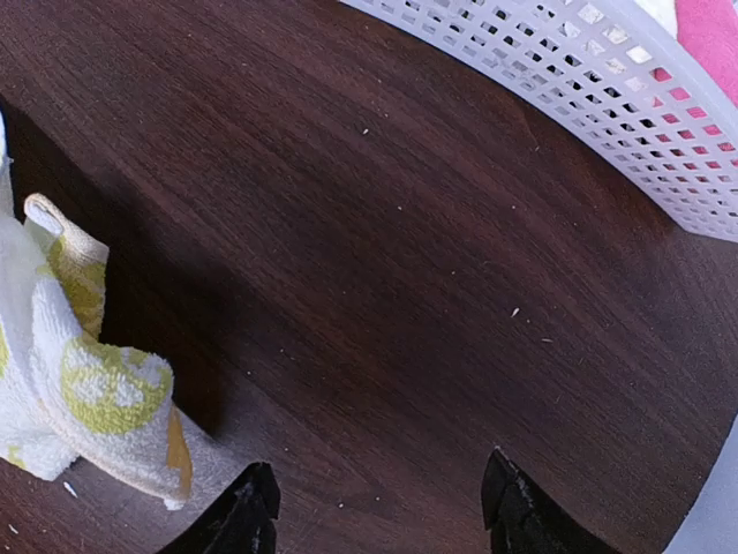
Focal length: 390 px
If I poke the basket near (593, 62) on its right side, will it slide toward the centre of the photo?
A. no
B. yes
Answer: B
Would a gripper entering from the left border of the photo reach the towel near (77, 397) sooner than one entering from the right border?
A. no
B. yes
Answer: B
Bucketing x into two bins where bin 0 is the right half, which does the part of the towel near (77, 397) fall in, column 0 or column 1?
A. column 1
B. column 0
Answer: A
